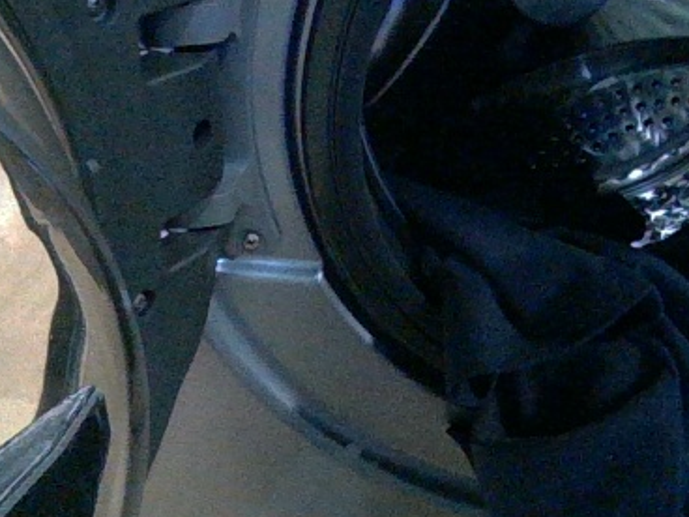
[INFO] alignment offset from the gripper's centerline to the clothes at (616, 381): 12.9 centimeters to the right / 15.9 centimeters down
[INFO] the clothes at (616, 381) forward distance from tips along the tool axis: 21.2 centimeters
